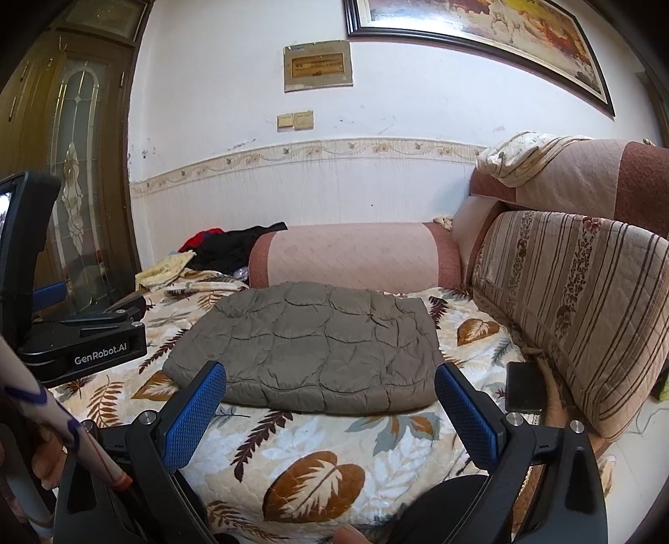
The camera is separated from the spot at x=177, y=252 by 1.172 meters.
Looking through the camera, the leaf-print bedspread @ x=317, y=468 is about 0.300 meters away.
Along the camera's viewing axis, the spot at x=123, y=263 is 1.154 meters out.
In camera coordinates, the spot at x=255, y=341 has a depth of 0.454 meters.
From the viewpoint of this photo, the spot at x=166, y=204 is 1.214 meters away.
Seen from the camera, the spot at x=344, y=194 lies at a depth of 1.112 meters.
